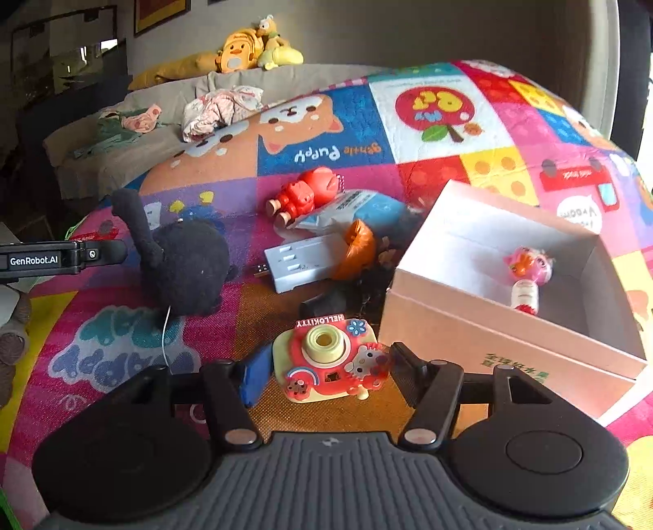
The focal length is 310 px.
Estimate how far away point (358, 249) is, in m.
0.253
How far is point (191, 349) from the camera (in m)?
0.210
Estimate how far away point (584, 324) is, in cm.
22.2
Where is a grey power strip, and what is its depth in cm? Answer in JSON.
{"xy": [302, 261], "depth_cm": 26.6}
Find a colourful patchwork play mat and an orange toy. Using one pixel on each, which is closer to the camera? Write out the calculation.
Colourful patchwork play mat: at (429, 122), depth ≈ 41.2 cm
Orange toy: at (359, 249), depth ≈ 25.3 cm
Compare the depths: 25.3 < 41.2
Answer: orange toy
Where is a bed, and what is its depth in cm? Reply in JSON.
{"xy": [123, 155], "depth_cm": 97.8}
